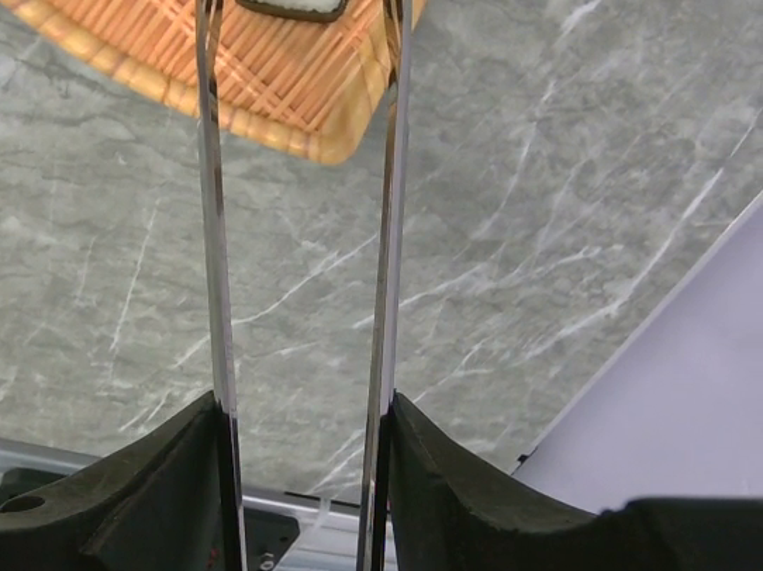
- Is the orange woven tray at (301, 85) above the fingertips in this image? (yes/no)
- Yes
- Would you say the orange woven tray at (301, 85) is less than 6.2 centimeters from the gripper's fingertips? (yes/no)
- No
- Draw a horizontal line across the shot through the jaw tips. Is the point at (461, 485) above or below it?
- Below
